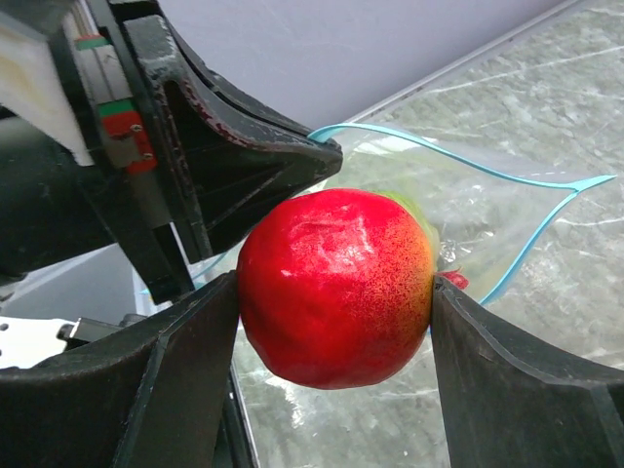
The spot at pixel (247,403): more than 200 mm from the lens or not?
yes
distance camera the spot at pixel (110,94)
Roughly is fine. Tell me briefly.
Approximately 104 mm.
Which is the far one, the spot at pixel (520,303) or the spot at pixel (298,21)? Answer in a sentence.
It would be the spot at pixel (298,21).
